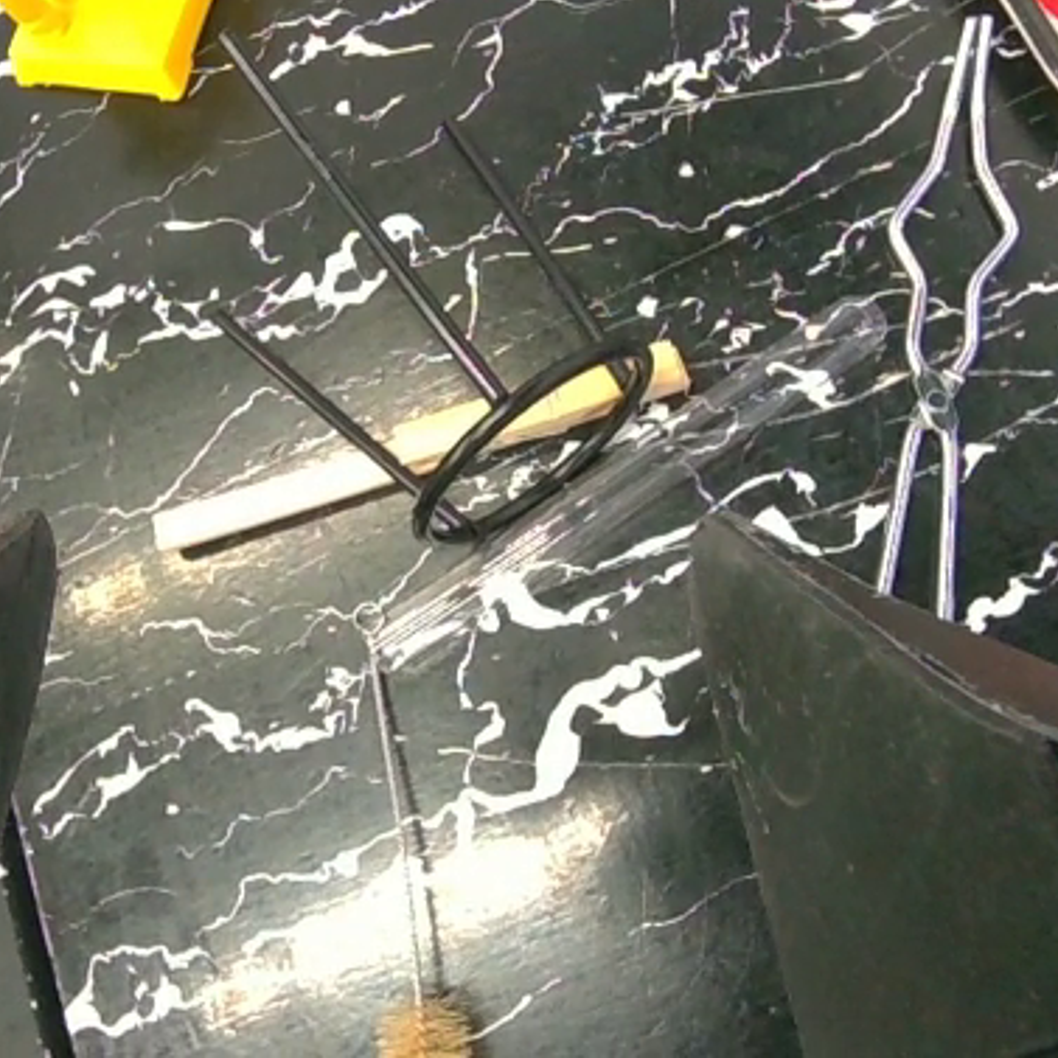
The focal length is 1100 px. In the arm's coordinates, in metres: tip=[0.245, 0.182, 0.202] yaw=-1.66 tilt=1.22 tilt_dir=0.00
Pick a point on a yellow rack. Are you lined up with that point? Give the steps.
Yellow rack: at (110, 18)
Spot straight below the gripper: (545, 668)
Offset right in the picture ~ -0.152 m
Offset up in the picture ~ 0.250 m
Picture right, in the arm's axes = (cos(yaw), sin(yaw)) = (cos(-1.66), sin(-1.66)) = (-0.089, -0.996)
Picture up, in the arm's axes = (-sin(yaw), cos(yaw)) = (0.996, -0.089)
Move = offset right * picture right + offset up * picture up = -0.152 * (-0.089, -0.996) + 0.250 * (0.996, -0.089) = (0.263, 0.129) m
New position = tip + move = (0.245, 0.182) + (0.263, 0.129) = (0.508, 0.311) m
Distance to move = sqrt(0.263**2 + 0.129**2) = 0.293 m
Lined up (within 0.02 m)? 0.293 >= 0.02, so no
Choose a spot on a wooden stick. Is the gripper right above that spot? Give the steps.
Wooden stick: at (349, 475)
Spot straight below the gripper: (545, 668)
Offset right in the picture ~ -0.058 m
Offset up in the picture ~ 0.061 m
Picture right, in the arm's axes = (cos(yaw), sin(yaw)) = (cos(-1.66), sin(-1.66)) = (-0.089, -0.996)
Picture up, in the arm's axes = (-sin(yaw), cos(yaw)) = (0.996, -0.089)
Move = offset right * picture right + offset up * picture up = -0.058 * (-0.089, -0.996) + 0.061 * (0.996, -0.089) = (0.066, 0.052) m
New position = tip + move = (0.245, 0.182) + (0.066, 0.052) = (0.311, 0.234) m
Distance to move = sqrt(0.066**2 + 0.052**2) = 0.084 m
Lined up (within 0.02 m)? 0.084 >= 0.02, so no
